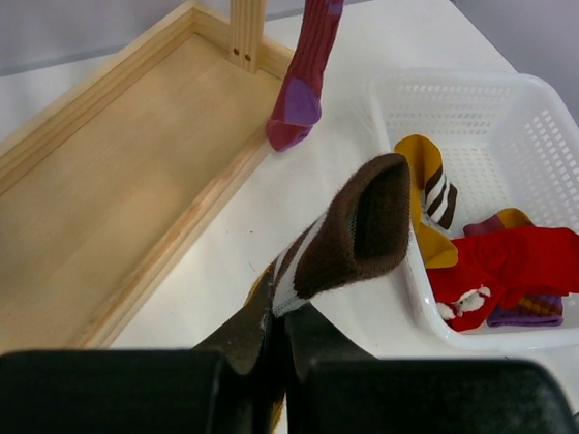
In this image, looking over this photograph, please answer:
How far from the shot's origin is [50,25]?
1.867ft

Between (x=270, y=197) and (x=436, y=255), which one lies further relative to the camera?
(x=270, y=197)

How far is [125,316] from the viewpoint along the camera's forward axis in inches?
16.25

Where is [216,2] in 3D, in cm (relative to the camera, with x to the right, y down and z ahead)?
(-11.8, -34.7, 66.0)

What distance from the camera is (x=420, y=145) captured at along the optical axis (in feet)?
1.70

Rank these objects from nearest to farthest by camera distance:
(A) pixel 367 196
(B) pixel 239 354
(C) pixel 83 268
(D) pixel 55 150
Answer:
(B) pixel 239 354 < (A) pixel 367 196 < (C) pixel 83 268 < (D) pixel 55 150

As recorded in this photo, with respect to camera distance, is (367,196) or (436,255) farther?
(436,255)

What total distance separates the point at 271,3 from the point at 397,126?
0.33 metres

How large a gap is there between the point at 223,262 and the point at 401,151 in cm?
26.7

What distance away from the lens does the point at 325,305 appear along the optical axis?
18.33 inches

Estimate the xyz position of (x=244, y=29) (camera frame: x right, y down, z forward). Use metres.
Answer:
(-0.063, -0.261, 0.567)

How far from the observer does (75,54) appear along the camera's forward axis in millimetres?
611

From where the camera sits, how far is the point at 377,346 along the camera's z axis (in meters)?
0.45

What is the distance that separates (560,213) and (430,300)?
267 mm

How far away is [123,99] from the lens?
1.850ft

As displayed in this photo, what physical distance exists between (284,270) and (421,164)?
0.45 meters

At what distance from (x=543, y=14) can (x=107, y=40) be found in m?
0.73

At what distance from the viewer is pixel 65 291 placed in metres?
0.43

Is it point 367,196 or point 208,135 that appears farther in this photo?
point 208,135

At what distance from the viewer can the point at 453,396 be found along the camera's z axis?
1.25 inches

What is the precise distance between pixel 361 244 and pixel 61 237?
445 millimetres

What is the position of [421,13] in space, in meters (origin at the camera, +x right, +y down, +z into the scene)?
(0.246, -0.379, 0.765)

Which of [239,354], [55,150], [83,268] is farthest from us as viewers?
[55,150]
